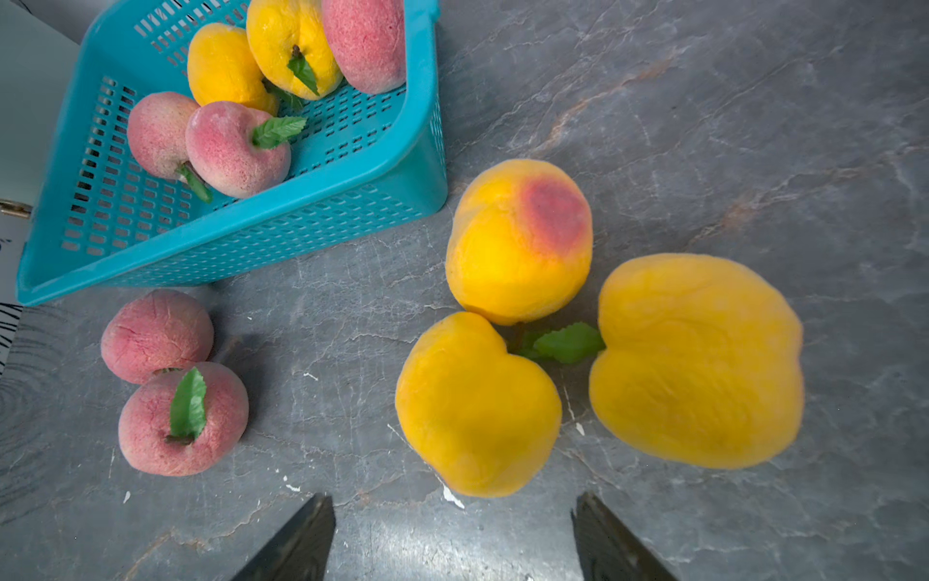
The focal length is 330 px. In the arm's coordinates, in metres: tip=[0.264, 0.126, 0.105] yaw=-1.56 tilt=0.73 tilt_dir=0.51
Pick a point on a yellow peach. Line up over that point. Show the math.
Yellow peach: pixel (475, 403)
Where the gripper would land: (497, 439)
Error right in the image ≈ -0.010 m
Error up in the image ≈ 0.013 m
Image right, in the arm's axes = (cos(yaw), sin(yaw)) = (cos(-1.56), sin(-1.56)) = (0.011, -1.000)
Image up, in the arm's axes = (-sin(yaw), cos(yaw)) = (1.000, 0.011)
Move = error right × image right + error up × image up = -0.010 × (0.011, -1.000) + 0.013 × (1.000, 0.011) = (0.013, 0.010) m
Goal = tip + move = (0.264, 0.126) + (0.013, 0.010) = (0.277, 0.136) m
Length of the move = √(0.013² + 0.010²) = 0.016 m
Lined up to begin with (within 0.02 m)? 0.016 < 0.02, so yes
